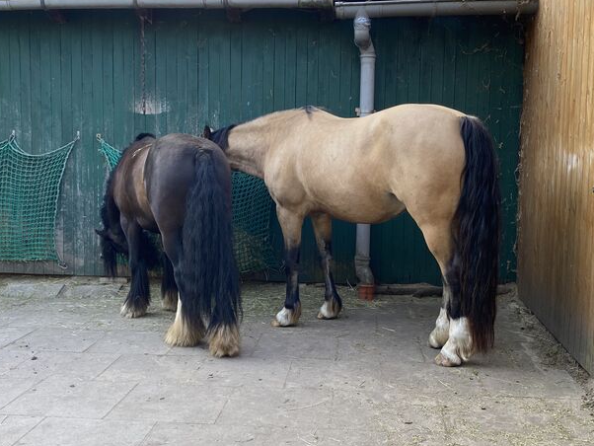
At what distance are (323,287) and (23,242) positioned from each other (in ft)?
10.3

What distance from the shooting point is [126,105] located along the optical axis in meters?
6.05

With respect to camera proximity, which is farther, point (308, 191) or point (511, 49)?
point (511, 49)

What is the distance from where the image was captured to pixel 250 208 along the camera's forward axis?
19.5 ft

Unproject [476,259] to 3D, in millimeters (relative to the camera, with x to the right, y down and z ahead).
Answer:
(1135, 228, 3788)

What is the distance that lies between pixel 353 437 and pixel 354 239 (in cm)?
323

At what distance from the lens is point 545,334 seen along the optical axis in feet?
15.0

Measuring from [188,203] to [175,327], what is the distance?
36.7 inches

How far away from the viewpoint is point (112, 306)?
18.0ft

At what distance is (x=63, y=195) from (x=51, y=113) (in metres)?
0.85

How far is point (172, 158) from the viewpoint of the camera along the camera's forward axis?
13.7 feet

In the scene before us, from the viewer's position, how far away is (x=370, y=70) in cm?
548

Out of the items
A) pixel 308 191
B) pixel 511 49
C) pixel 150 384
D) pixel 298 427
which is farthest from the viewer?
pixel 511 49

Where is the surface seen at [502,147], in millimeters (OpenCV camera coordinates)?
(1966, -722, 5703)

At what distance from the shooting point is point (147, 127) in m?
6.06

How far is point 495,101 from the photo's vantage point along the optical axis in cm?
569

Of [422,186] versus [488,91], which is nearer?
[422,186]

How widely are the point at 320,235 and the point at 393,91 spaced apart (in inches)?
66.0

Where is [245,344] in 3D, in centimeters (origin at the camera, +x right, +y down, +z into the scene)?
(-38, 89, 434)

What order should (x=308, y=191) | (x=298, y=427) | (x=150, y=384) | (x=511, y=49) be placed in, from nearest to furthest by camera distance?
(x=298, y=427)
(x=150, y=384)
(x=308, y=191)
(x=511, y=49)

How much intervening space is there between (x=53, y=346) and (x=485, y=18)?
4692 mm

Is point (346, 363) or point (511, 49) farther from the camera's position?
point (511, 49)

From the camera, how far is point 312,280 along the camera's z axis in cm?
608
